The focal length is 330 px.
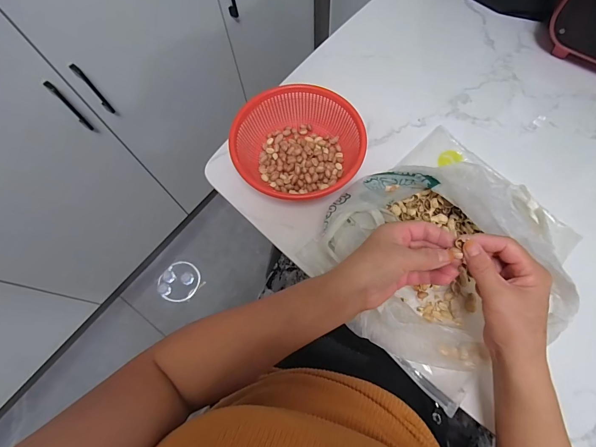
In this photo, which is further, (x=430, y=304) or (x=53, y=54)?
(x=53, y=54)

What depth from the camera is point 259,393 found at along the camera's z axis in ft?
1.07

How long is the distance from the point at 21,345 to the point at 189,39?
96.1 centimetres

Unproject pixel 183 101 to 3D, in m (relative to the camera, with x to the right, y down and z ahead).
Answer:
(-0.303, -0.330, 0.894)

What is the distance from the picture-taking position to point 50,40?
56.8cm

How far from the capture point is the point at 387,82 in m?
0.55

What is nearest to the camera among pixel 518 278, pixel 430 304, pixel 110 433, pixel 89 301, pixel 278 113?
pixel 110 433

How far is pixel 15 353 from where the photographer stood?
1.01m

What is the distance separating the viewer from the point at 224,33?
83.8cm

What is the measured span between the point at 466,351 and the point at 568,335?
0.773ft

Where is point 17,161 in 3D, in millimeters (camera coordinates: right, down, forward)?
(-672, -153, 850)

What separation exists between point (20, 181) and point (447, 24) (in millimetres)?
1059

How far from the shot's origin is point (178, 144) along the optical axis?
0.98m

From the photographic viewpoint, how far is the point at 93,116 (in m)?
0.72

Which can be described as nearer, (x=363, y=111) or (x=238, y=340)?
(x=238, y=340)

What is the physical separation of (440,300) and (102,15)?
2.409 ft

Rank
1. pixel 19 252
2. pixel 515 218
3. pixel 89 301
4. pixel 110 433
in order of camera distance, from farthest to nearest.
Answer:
pixel 89 301, pixel 19 252, pixel 515 218, pixel 110 433

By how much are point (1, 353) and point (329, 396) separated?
1067 mm

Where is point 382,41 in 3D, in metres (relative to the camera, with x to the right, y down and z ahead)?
(0.159, -0.340, 0.578)

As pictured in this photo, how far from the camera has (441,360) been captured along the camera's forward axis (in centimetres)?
36.0

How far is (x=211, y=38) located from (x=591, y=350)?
992 millimetres

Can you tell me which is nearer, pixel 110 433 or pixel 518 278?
pixel 110 433

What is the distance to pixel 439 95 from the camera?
20.40 inches
